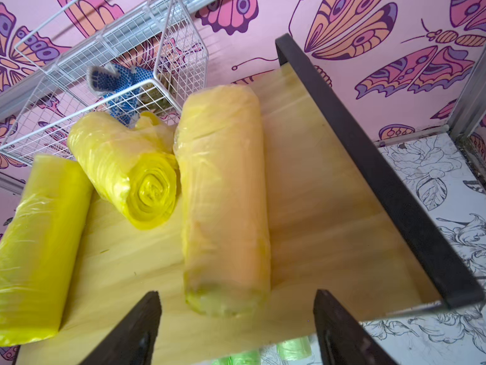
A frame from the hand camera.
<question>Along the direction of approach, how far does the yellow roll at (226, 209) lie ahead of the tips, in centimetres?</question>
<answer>Roughly 3.7 cm ahead of the tips.</answer>
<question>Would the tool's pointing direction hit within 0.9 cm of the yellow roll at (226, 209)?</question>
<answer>nope</answer>
